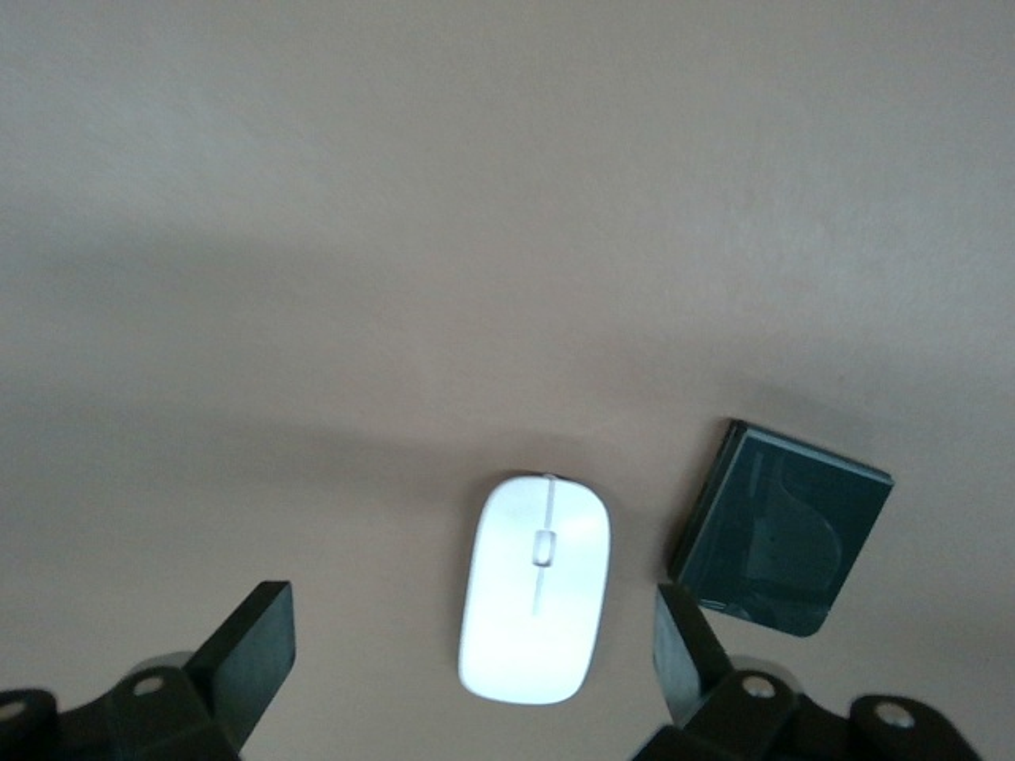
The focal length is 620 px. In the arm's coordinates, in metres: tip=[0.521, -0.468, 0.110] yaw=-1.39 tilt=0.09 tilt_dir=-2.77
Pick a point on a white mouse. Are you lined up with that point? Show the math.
White mouse: at (538, 590)
Spot straight below the gripper: (483, 498)
Gap right in the image ≈ 0.021 m
Gap up in the image ≈ -0.038 m
Image right, in the arm's axes = (cos(yaw), sin(yaw)) = (cos(-1.39), sin(-1.39)) = (0.180, -0.984)
Image up, in the arm's axes = (-sin(yaw), cos(yaw)) = (0.984, 0.180)
Move = gap right * image right + gap up * image up = 0.021 * (0.180, -0.984) + (-0.038) * (0.984, 0.180) = (-0.034, -0.028) m
New position = tip + move = (0.521, -0.468) + (-0.034, -0.028) = (0.487, -0.496) m
Distance to move = sqrt((-0.034)^2 + (-0.028)^2) = 0.044 m
Lined up (within 0.02 m)? 0.044 >= 0.02, so no
